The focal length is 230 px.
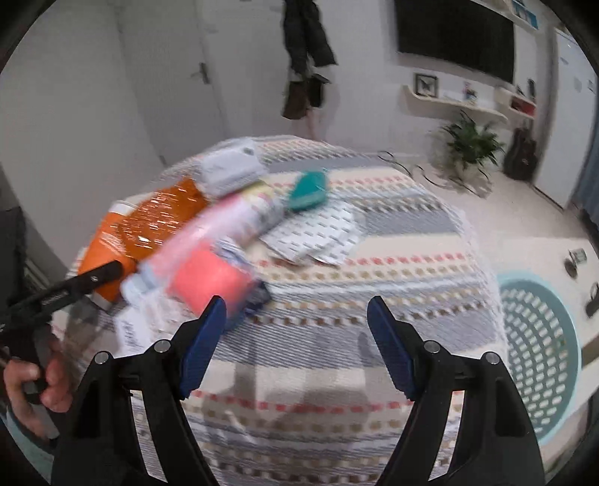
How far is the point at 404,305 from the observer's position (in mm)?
171

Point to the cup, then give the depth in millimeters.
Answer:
(105, 243), 184 millimeters

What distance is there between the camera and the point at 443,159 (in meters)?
1.592

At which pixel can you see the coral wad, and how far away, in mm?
(210, 276), 154 mm

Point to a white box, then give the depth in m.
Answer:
(228, 168), 0.189 m

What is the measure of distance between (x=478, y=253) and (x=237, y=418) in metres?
0.271

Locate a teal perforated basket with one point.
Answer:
[539,354]

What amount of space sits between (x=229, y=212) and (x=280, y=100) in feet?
5.408

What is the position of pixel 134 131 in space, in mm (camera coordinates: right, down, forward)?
(-1505, -1015, 1517)

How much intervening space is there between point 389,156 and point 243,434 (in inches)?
76.58

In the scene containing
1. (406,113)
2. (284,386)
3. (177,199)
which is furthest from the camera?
(406,113)

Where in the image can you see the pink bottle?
[224,221]

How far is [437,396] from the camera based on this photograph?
4.8 cm

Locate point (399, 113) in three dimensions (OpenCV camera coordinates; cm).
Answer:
(75.3, -97.8, 141.7)

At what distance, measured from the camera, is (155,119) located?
1.612 meters

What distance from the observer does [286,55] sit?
1206 millimetres

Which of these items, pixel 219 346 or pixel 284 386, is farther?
pixel 219 346

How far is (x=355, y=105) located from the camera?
144.3cm

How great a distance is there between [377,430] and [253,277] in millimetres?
145

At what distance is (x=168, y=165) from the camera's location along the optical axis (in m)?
2.007

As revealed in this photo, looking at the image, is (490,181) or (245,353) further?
(490,181)

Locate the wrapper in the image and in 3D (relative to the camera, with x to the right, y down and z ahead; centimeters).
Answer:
(161,221), at (-14.3, -2.3, 20.9)

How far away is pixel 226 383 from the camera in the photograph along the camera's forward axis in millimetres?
144
